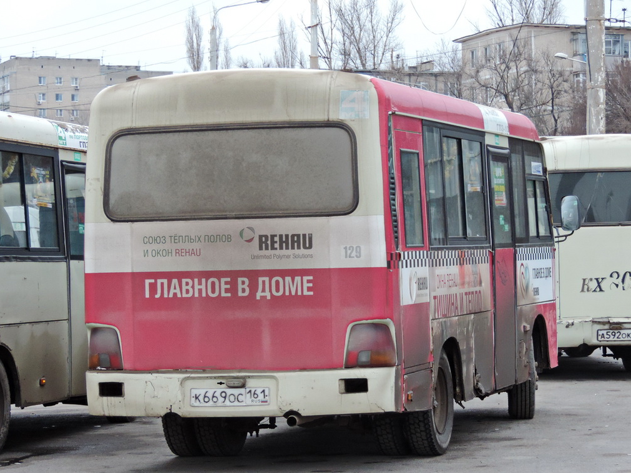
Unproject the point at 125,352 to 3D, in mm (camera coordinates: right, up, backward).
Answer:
(-1327, -807, -8368)

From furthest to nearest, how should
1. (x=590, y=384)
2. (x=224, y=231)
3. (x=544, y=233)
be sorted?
(x=590, y=384) → (x=544, y=233) → (x=224, y=231)

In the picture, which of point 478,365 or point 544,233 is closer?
point 478,365

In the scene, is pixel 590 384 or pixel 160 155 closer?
pixel 160 155

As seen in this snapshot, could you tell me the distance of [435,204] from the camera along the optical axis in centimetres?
927

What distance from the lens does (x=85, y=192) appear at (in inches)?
338

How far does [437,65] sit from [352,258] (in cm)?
5925

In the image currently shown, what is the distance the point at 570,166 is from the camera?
16.4 m

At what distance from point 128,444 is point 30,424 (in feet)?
7.90

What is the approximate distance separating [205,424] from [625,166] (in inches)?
348

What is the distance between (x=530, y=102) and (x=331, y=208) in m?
58.7

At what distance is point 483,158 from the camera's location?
10609mm

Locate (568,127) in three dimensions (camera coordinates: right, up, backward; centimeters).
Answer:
(1419, 611, -6737)

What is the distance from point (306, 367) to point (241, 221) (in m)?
1.10

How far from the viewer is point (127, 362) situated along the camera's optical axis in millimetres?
8344

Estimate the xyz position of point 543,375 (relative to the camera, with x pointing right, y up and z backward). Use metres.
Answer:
(3.26, -1.98, -17.16)

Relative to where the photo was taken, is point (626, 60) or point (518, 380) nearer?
point (518, 380)

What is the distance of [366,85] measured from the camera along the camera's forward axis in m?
8.22

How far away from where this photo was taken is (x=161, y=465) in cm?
932

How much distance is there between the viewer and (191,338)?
8.27 metres

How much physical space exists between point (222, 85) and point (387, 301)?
6.23 feet

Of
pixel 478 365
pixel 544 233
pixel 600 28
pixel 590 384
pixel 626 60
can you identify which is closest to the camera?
pixel 478 365

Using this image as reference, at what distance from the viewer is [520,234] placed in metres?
11.6
